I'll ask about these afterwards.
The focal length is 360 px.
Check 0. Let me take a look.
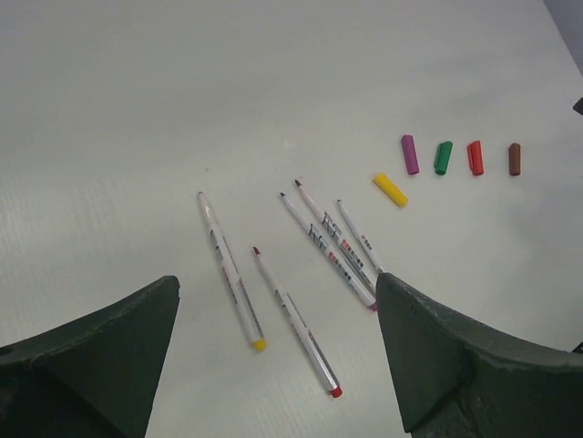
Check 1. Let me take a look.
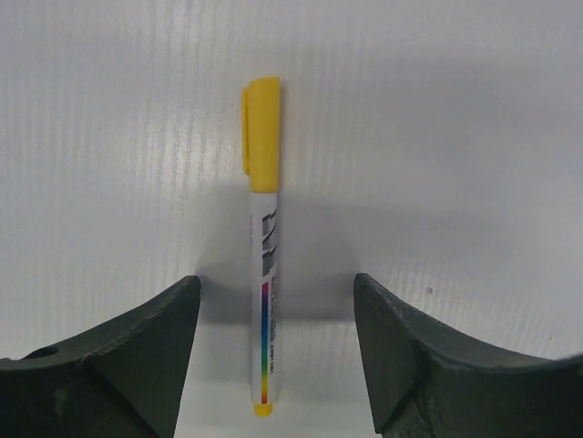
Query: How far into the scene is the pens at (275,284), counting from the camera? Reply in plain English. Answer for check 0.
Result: Its depth is about 28.2 cm.
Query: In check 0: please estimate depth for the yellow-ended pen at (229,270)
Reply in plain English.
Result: 27.2 cm, roughly.
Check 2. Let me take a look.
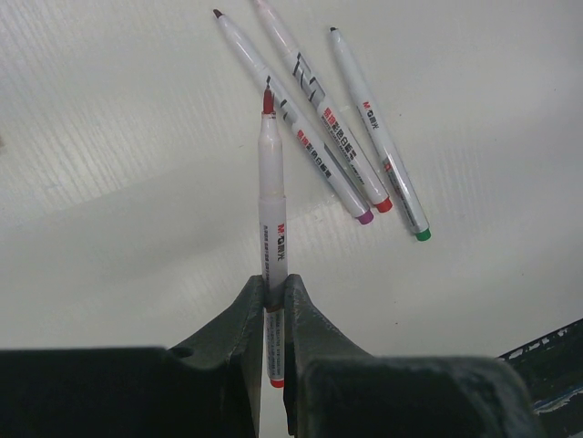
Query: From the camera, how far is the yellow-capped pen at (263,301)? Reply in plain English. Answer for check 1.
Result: Roughly 14.4 cm.
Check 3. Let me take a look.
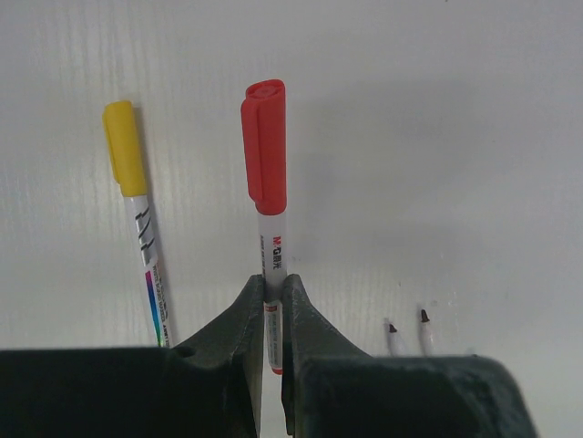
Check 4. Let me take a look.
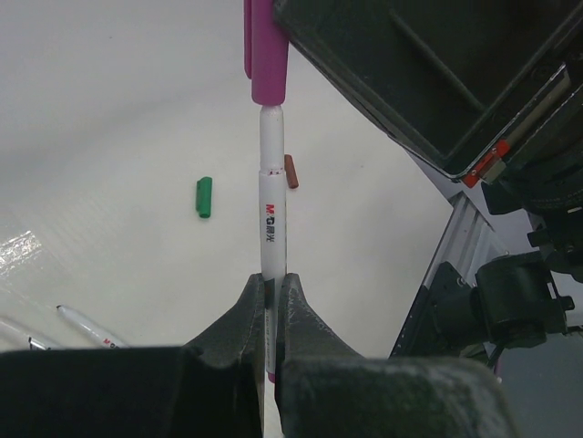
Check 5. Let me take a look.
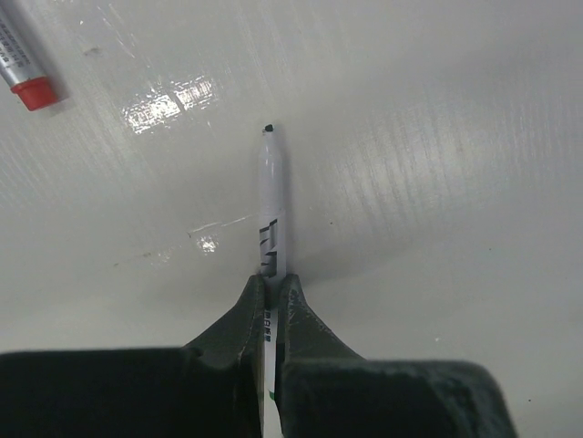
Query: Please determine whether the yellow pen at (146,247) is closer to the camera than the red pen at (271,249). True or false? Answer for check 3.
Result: false
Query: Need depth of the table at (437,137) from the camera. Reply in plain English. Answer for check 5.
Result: 12.3 cm, roughly.
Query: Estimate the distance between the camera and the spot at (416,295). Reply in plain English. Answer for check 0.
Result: It's 11.3 cm away.
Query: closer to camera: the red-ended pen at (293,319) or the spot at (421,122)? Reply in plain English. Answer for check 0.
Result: The red-ended pen at (293,319) sits closer.
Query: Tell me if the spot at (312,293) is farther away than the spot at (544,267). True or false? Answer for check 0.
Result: false
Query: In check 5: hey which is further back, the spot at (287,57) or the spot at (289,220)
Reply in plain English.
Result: The spot at (289,220) is farther.
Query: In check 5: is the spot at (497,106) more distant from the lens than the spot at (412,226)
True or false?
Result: false
